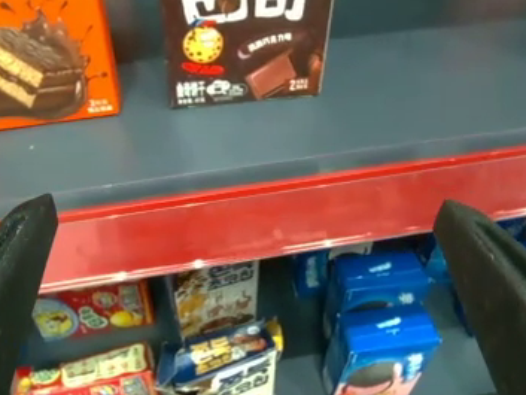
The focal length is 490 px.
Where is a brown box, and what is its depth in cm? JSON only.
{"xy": [245, 14], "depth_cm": 24.5}
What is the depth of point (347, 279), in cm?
54.7
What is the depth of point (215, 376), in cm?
45.1
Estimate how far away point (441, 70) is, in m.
0.305
